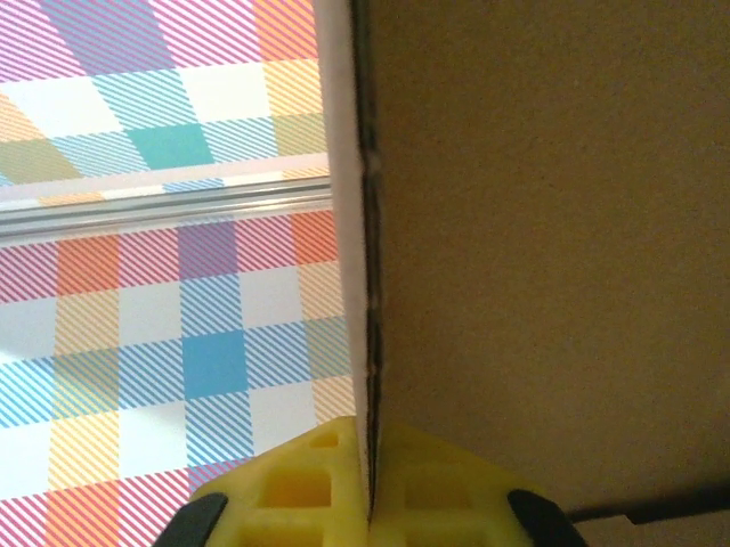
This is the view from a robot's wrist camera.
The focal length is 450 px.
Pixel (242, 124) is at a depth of 55.9 cm.
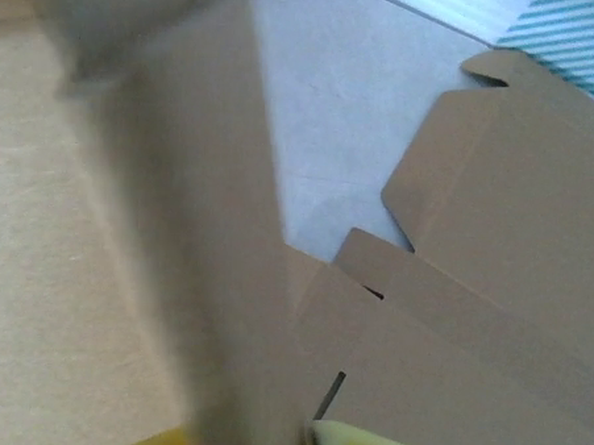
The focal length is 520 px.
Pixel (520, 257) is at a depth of 34.7 cm.
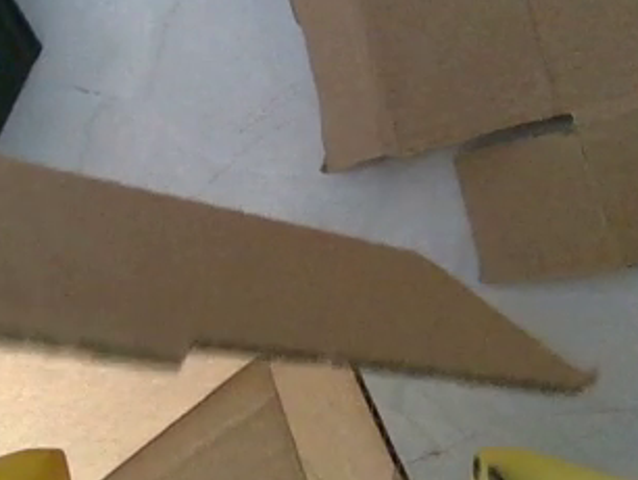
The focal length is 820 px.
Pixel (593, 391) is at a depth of 21.0 cm.
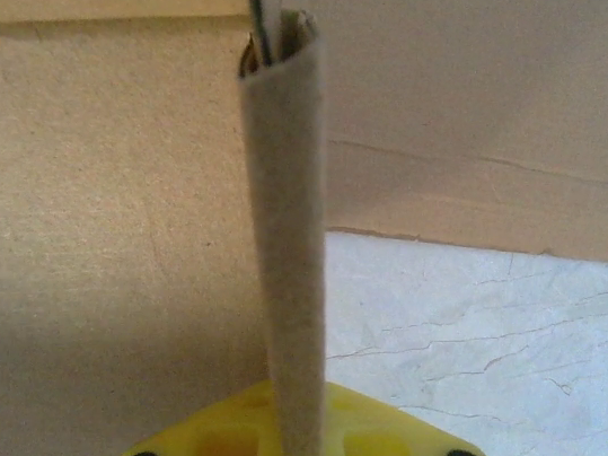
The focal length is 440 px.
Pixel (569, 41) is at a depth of 20.5 cm.
